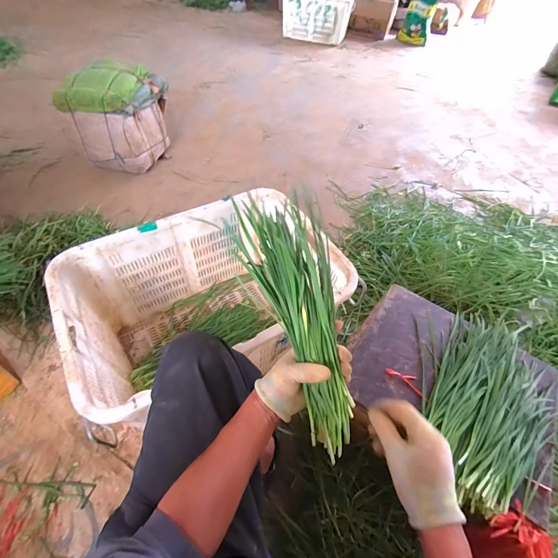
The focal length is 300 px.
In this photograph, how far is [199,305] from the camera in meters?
1.079

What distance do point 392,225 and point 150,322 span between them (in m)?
1.051

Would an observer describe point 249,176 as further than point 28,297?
Yes

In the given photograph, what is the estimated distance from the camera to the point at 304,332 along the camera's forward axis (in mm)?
452

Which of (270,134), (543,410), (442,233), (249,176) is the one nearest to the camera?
(543,410)

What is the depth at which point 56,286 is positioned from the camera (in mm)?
704

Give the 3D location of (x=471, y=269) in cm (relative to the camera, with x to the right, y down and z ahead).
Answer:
(68.2, -3.3, 107.7)

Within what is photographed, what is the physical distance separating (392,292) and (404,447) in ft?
1.795

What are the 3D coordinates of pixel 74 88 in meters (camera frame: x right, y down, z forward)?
(-0.847, -0.788, 1.260)

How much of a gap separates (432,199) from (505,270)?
604mm

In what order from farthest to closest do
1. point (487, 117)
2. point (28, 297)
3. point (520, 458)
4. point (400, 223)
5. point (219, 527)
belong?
point (487, 117)
point (400, 223)
point (28, 297)
point (520, 458)
point (219, 527)

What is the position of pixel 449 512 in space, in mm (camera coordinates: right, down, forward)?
(182, 249, 325)

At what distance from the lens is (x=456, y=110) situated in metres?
2.162

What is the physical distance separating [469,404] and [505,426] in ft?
0.231

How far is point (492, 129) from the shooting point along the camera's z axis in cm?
203.9

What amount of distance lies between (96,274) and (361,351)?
732mm

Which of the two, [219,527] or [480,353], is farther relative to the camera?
[480,353]

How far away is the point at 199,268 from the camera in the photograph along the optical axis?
3.432 feet

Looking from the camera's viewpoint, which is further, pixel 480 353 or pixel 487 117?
pixel 487 117

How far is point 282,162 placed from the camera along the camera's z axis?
1651mm

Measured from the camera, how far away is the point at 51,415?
0.833m

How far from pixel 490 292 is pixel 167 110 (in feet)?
6.550

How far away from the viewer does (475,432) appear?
23.72 inches
